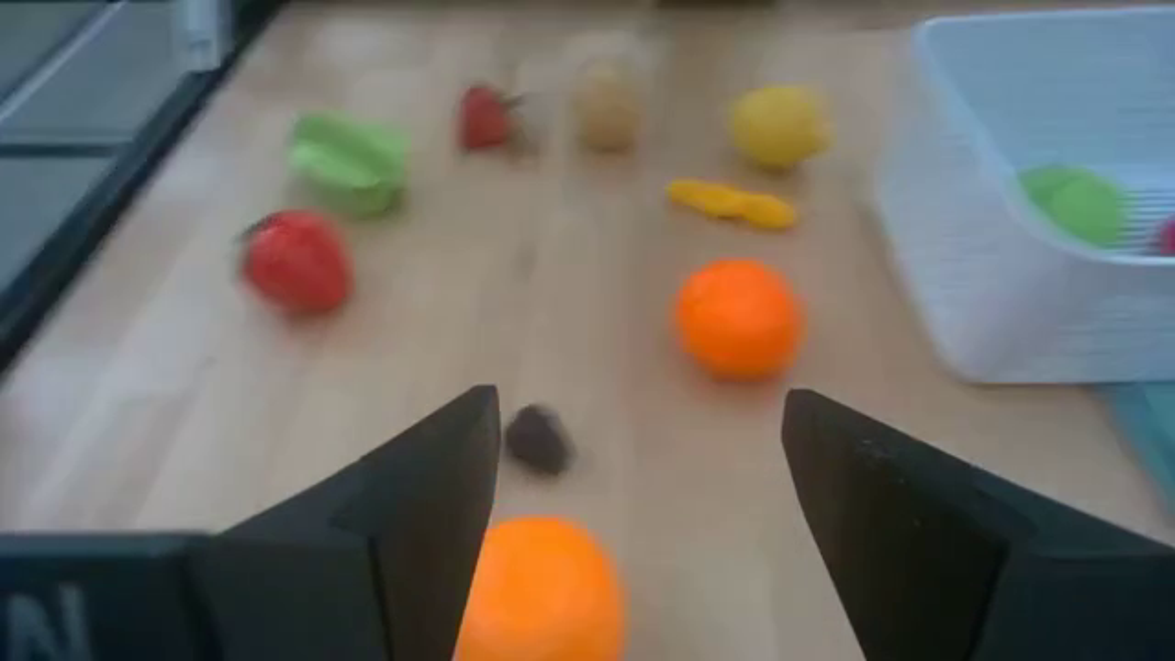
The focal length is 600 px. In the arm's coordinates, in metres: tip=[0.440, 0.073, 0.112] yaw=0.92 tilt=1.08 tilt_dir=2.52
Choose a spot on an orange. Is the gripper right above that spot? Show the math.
Orange: pixel (538, 588)
Spot straight below the gripper: (632, 614)
Gap right in the image: about -0.027 m
Gap up in the image: about -0.006 m (measured in the arm's xy plane; from this camera angle, the point appears above the landing spot)
Image right, in the arm's axes = (cos(yaw), sin(yaw)) = (cos(0.92), sin(0.92)) = (0.606, 0.796)
Image up, in the arm's axes = (-sin(yaw), cos(yaw)) = (-0.796, 0.606)
Move = gap right * image right + gap up * image up = -0.027 * (0.606, 0.796) + (-0.006) * (-0.796, 0.606) = (-0.012, -0.025) m
New position = tip + move = (0.440, 0.073) + (-0.012, -0.025) = (0.428, 0.048) m
Distance to move = sqrt((-0.012)^2 + (-0.025)^2) = 0.028 m
Lined up (within 0.02 m)? 0.028 >= 0.02, so no
